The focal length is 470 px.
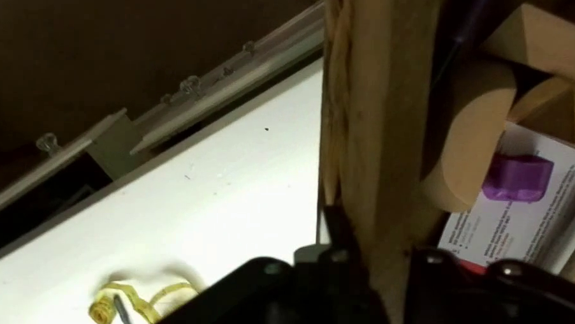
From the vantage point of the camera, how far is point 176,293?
603 millimetres

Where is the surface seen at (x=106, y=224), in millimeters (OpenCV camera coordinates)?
(-229, 80, 580)

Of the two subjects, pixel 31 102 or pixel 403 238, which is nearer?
pixel 403 238

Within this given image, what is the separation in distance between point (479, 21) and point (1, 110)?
164.1cm

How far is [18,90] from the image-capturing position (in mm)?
1474

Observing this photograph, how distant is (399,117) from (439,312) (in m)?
0.054

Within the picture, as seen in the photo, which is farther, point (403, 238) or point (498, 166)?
point (498, 166)

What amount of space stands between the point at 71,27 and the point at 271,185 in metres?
1.129

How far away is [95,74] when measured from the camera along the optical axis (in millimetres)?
1436

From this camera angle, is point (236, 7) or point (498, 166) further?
point (236, 7)

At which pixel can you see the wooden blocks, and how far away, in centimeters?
[567,47], 21.0 centimeters

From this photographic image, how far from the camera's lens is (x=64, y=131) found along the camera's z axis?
1519mm

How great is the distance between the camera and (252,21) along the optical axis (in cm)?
133.7

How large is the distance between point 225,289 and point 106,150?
0.627 m

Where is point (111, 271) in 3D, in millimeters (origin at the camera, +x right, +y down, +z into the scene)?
(-235, 147, 612)

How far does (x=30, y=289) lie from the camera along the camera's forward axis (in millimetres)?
638

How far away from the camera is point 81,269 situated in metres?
0.614

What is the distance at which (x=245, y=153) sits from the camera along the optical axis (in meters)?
0.524
